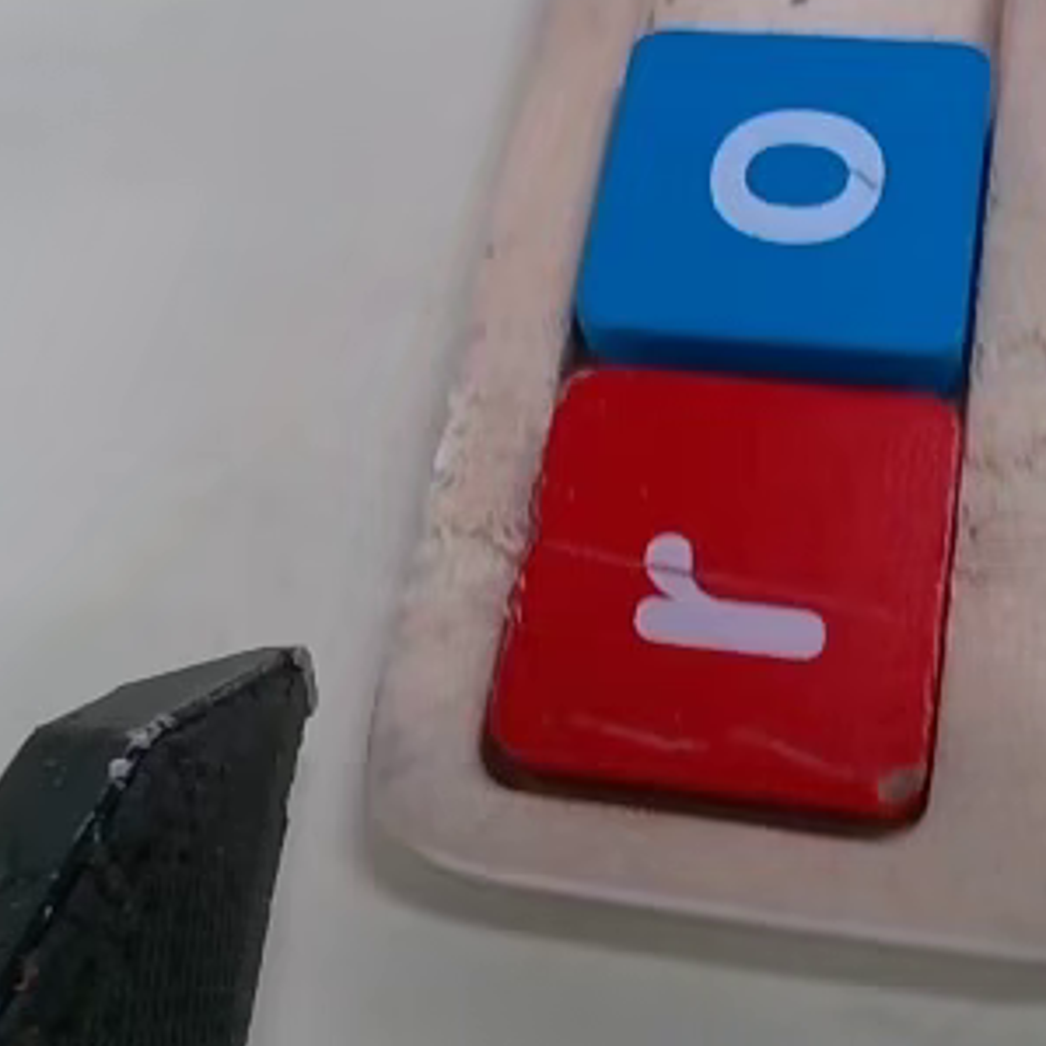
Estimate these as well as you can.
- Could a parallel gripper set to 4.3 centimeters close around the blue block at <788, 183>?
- Yep.
